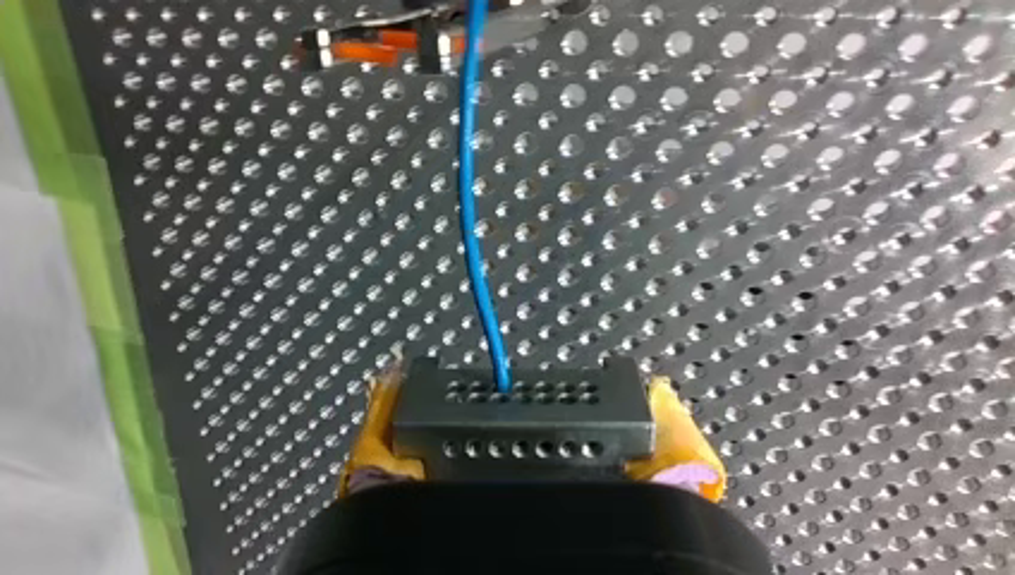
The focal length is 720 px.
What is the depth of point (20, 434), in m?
0.524
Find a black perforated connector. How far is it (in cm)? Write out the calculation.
Pixel: (523, 398)
Edges: (391, 418), (652, 421)
Span in the image = √((652 − 391)² + (421 − 418)²) = 261 px
True span ≈ 4.1 cm
Distance = focal length × true span ÷ span in the image = 720 × 4.1 ÷ 261 = 11.3 cm
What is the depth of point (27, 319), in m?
0.463
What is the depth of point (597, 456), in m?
0.111
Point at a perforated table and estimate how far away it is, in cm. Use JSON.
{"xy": [776, 240], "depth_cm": 29.4}
